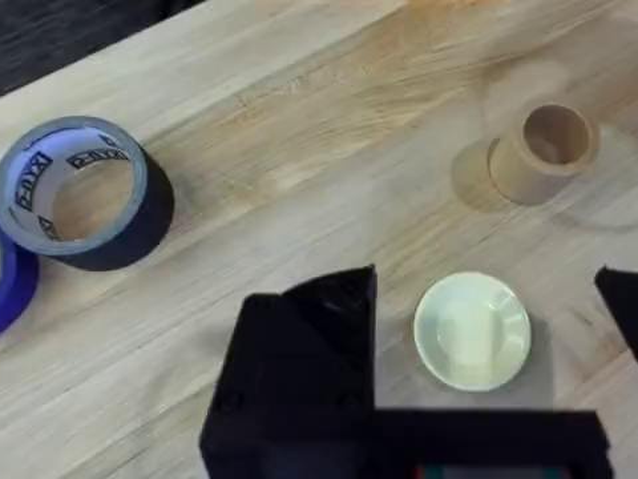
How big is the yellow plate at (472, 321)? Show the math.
Actual size ≈ 7.8 cm
Edge pixels: (472, 273), (472, 390)
Size in pixels = 390 - 273 = 117 px
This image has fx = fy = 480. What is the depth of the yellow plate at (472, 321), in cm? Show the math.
Depth = focal length · actual size / size in pixels = 480 · 7.8 / 117 = 32.0 cm
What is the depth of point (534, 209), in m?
0.36
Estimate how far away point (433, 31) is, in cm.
39.9
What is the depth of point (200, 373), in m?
0.32
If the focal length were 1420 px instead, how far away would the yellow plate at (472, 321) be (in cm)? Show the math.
Depth = focal length · actual size / size in pixels = 1420 · 7.8 / 117 = 94.7 cm
